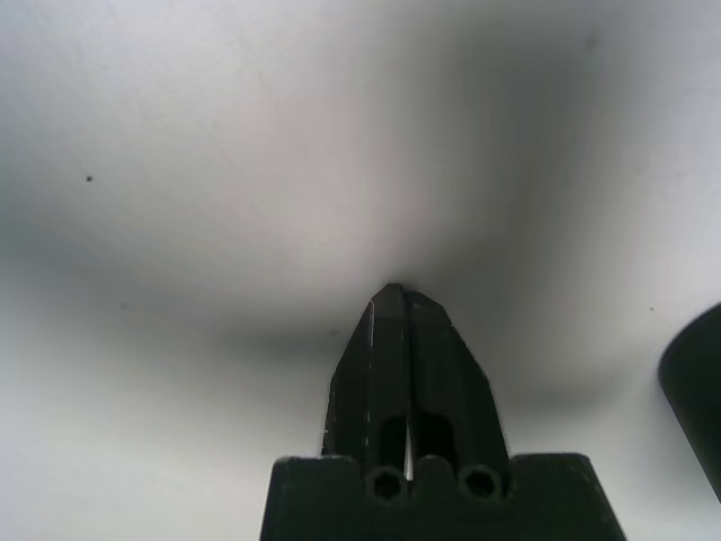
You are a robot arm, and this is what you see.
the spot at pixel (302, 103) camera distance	9.1 centimetres
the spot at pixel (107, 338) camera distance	13.8 centimetres
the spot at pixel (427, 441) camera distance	8.1 centimetres
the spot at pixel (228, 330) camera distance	13.3 centimetres
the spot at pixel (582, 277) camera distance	11.1 centimetres
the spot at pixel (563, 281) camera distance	11.2 centimetres
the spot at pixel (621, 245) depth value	10.5 centimetres
